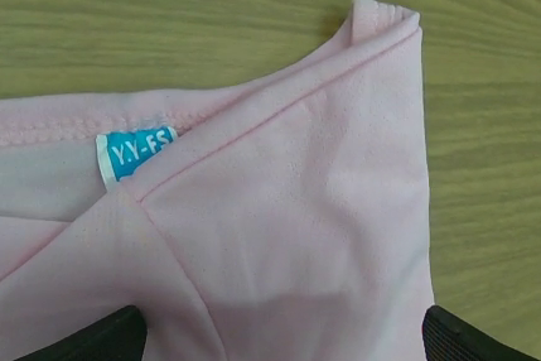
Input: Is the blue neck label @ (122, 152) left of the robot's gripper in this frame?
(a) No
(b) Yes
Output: (b) Yes
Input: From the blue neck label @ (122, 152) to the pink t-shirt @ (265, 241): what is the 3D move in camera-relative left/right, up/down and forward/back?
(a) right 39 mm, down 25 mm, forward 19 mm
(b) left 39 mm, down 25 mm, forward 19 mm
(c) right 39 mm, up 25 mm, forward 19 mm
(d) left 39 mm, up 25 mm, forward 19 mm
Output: (a) right 39 mm, down 25 mm, forward 19 mm
